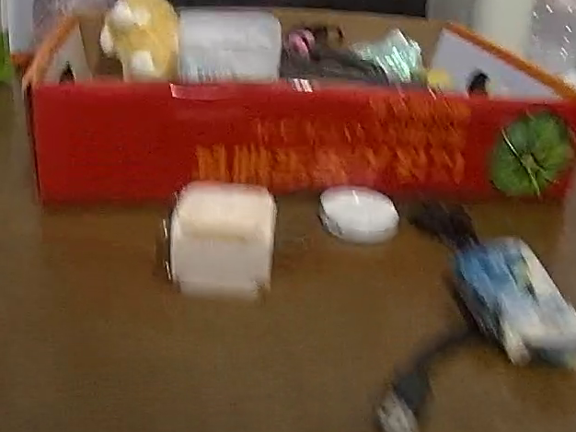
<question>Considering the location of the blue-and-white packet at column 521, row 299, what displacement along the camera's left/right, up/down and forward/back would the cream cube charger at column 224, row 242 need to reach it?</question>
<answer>right 12.5 centimetres, down 2.4 centimetres and back 1.0 centimetres</answer>
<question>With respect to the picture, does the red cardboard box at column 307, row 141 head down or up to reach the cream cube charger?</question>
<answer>down</answer>
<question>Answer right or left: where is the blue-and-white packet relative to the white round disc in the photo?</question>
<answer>right</answer>
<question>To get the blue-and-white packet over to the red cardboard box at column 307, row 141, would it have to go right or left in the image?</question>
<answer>left</answer>
